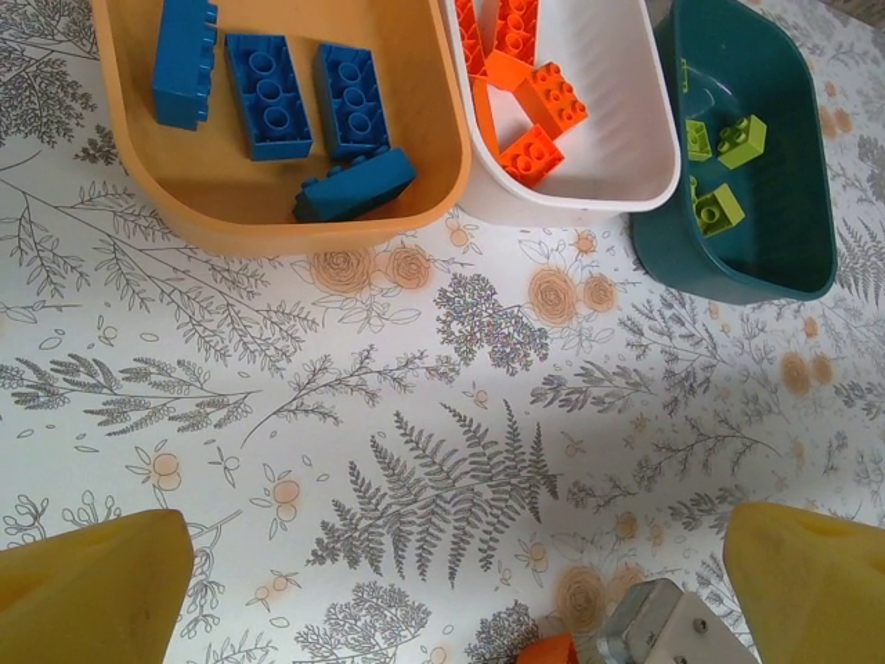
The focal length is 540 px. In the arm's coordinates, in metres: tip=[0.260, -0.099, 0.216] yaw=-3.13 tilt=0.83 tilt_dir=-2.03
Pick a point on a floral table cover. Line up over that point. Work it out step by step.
Floral table cover: at (429, 443)
Where the gripper would land: (278, 499)
Gap right in the picture ≈ 0.082 m
Gap up in the picture ≈ 0.029 m
Picture right, in the arm's axes = (cos(yaw), sin(yaw)) = (cos(-3.13), sin(-3.13)) = (-1.000, -0.012)
Picture up, in the arm's axes = (-sin(yaw), cos(yaw)) = (0.012, -1.000)
Move = gap right * picture right + gap up * picture up = 0.082 * (-1.000, -0.012) + 0.029 * (0.012, -1.000) = (-0.082, -0.030) m
Target = tip + move = (0.260, -0.099) + (-0.082, -0.030) = (0.178, -0.129) m
Length of the move = sqrt((-0.082)^2 + (-0.030)^2) = 0.087 m
Lined up to begin with (within 0.02 m)? 0.087 >= 0.02, so no
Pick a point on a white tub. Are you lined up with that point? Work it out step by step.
White tub: at (618, 169)
Where the gripper would land: (278, 499)
Gap right in the picture ≈ 0.224 m
Gap up in the picture ≈ 0.227 m
Picture right, in the arm's axes = (cos(yaw), sin(yaw)) = (cos(-3.13), sin(-3.13)) = (-1.000, -0.012)
Picture up, in the arm's axes = (-sin(yaw), cos(yaw)) = (0.012, -1.000)
Move = gap right * picture right + gap up * picture up = 0.224 * (-1.000, -0.012) + 0.227 * (0.012, -1.000) = (-0.221, -0.230) m
Target = tip + move = (0.260, -0.099) + (-0.221, -0.230) = (0.039, -0.329) m
Length of the move = sqrt((-0.221)^2 + (-0.230)^2) = 0.319 m
Lined up (within 0.02 m)? 0.319 >= 0.02, so no
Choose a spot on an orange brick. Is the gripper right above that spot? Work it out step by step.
Orange brick: at (545, 96)
Where the gripper would land: (278, 499)
Gap right in the picture ≈ 0.158 m
Gap up in the picture ≈ 0.266 m
Picture right, in the arm's axes = (cos(yaw), sin(yaw)) = (cos(-3.13), sin(-3.13)) = (-1.000, -0.012)
Picture up, in the arm's axes = (-sin(yaw), cos(yaw)) = (0.012, -1.000)
Move = gap right * picture right + gap up * picture up = 0.158 * (-1.000, -0.012) + 0.266 * (0.012, -1.000) = (-0.155, -0.268) m
Target = tip + move = (0.260, -0.099) + (-0.155, -0.268) = (0.105, -0.367) m
Length of the move = sqrt((-0.155)^2 + (-0.268)^2) = 0.310 m
Lined up (within 0.02 m)? 0.310 >= 0.02, so no
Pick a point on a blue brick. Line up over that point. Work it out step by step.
Blue brick: at (263, 72)
Where the gripper would land: (278, 499)
Gap right in the picture ≈ -0.027 m
Gap up in the picture ≈ 0.218 m
Picture right, in the arm's axes = (cos(yaw), sin(yaw)) = (cos(-3.13), sin(-3.13)) = (-1.000, -0.012)
Picture up, in the arm's axes = (-sin(yaw), cos(yaw)) = (0.012, -1.000)
Move = gap right * picture right + gap up * picture up = -0.027 * (-1.000, -0.012) + 0.218 * (0.012, -1.000) = (0.030, -0.218) m
Target = tip + move = (0.260, -0.099) + (0.030, -0.218) = (0.290, -0.317) m
Length of the move = sqrt(0.030^2 + (-0.218)^2) = 0.220 m
Lined up to begin with (within 0.02 m)? 0.220 >= 0.02, so no
